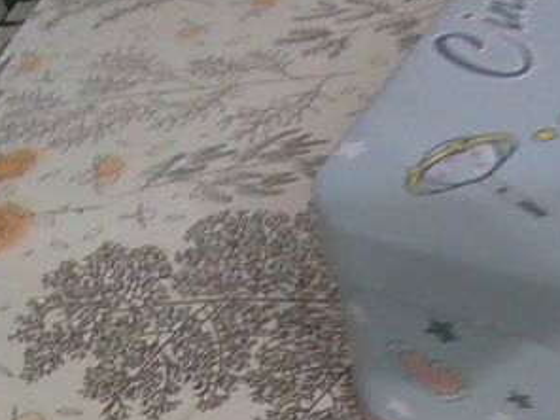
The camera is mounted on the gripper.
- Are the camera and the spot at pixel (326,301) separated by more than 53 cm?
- no
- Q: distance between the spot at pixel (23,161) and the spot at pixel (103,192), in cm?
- 4.8 cm
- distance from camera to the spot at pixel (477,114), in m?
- 0.145 m
